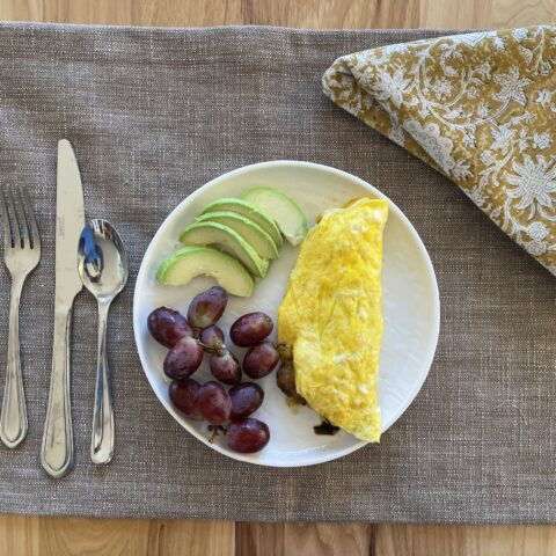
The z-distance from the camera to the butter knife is 72.1cm.
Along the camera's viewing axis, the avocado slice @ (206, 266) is 69.2cm out.
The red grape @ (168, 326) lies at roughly 68.4cm from the camera.
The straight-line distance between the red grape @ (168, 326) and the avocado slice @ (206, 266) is 4.7cm.
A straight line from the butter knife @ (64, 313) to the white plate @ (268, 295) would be 14.3cm long.
